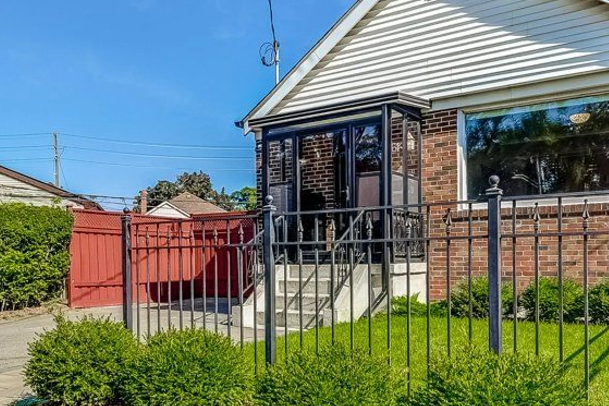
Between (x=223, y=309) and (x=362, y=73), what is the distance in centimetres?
517

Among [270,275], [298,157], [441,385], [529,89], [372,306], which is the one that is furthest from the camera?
[298,157]

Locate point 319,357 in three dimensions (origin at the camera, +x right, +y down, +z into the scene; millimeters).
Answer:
(99, 1015, 3372)

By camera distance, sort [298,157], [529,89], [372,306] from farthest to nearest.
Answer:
[298,157] → [529,89] → [372,306]

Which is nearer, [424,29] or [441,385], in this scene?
[441,385]

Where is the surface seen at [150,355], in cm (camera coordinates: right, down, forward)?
(-115, 115, 386)

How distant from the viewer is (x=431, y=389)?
282cm

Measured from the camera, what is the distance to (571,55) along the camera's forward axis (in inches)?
315

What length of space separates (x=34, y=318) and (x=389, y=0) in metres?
8.98

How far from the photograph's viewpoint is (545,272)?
791 cm

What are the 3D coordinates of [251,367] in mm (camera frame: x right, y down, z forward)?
(-437, 1357, 4213)

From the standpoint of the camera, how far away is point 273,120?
391 inches

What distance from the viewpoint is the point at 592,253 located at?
7569 mm

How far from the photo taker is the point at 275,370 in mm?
3362

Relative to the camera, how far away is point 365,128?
30.8ft

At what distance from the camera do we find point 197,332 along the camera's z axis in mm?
4075

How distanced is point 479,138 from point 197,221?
534 centimetres

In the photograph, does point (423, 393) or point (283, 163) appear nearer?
point (423, 393)

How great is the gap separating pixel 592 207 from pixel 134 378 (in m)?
6.95

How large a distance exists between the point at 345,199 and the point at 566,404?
24.0 feet

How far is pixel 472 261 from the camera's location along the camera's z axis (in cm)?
839

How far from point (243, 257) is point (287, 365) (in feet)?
7.98

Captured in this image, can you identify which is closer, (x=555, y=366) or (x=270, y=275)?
(x=555, y=366)
